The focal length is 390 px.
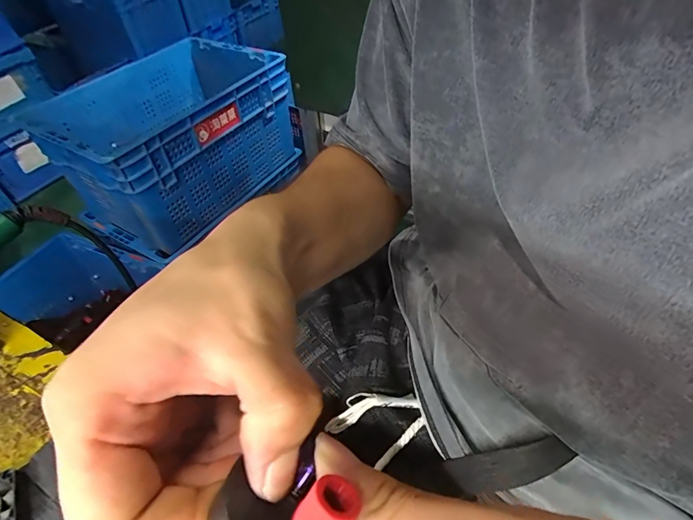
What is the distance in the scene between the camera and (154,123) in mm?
1200

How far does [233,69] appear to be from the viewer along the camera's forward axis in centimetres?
121.2

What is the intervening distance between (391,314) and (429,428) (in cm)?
11.2

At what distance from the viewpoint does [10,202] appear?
1637 millimetres

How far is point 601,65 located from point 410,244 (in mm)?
294

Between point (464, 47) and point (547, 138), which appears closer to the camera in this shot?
point (547, 138)

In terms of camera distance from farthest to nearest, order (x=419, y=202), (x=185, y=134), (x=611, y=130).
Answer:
(x=185, y=134), (x=419, y=202), (x=611, y=130)

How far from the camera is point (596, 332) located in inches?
9.19

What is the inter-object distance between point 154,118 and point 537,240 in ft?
4.120

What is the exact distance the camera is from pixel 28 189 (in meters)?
1.649

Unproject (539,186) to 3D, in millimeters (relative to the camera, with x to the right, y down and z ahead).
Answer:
(106, -40, 214)

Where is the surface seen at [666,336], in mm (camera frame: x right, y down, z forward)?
(159, 38, 191)

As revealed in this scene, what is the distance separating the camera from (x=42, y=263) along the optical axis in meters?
0.965

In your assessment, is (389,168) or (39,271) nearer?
(389,168)

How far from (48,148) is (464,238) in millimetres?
927

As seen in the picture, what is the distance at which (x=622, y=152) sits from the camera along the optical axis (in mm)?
176

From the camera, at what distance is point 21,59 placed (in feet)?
4.698

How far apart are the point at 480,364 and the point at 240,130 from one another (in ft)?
3.020

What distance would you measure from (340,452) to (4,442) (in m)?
0.286

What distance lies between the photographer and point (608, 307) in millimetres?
214

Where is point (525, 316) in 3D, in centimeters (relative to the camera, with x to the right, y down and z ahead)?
(12.7, 4.0, 27.3)

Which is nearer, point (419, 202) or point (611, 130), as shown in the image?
point (611, 130)

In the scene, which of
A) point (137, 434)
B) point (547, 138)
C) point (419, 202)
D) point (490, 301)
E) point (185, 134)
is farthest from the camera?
point (185, 134)
